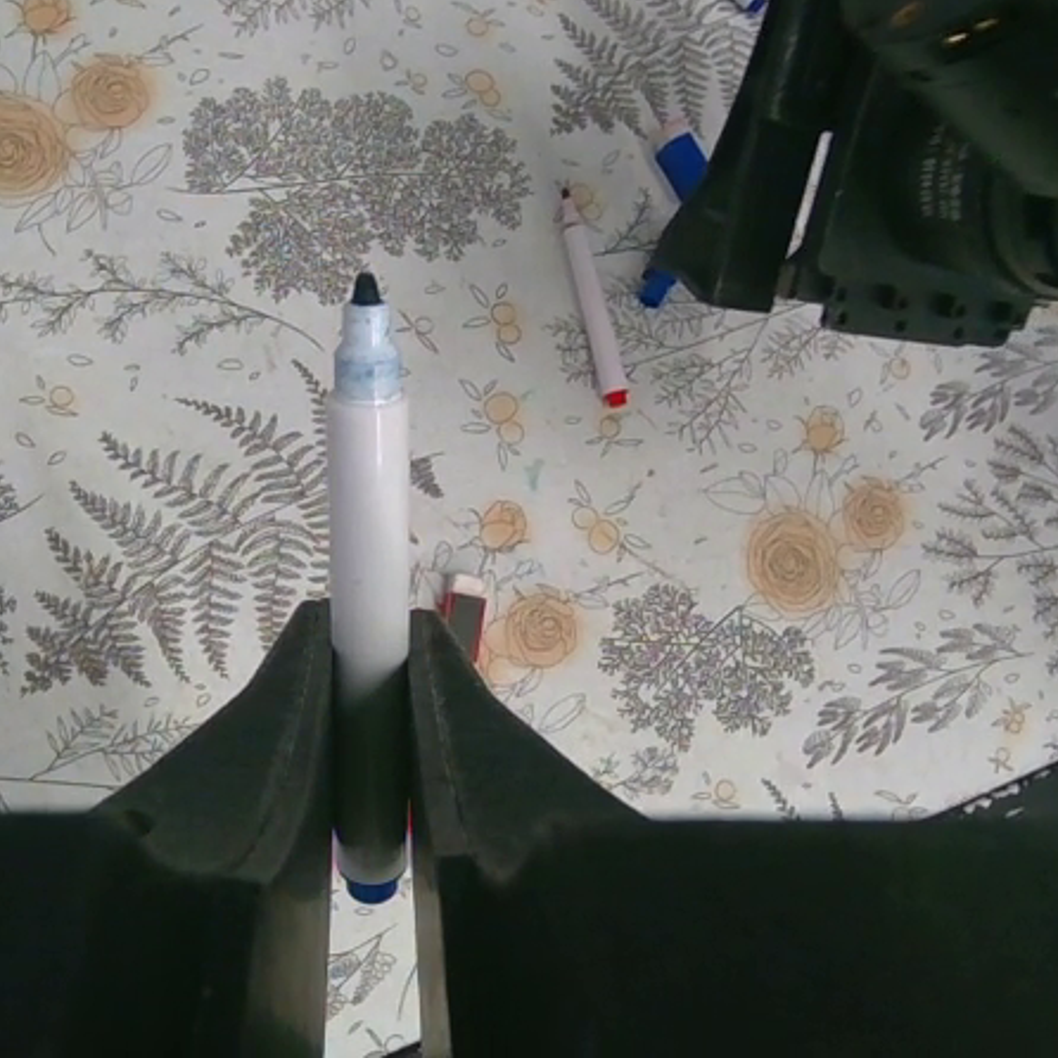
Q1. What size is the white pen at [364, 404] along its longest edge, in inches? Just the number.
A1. 2.9

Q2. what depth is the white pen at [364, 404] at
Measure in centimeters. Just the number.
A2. 10.7

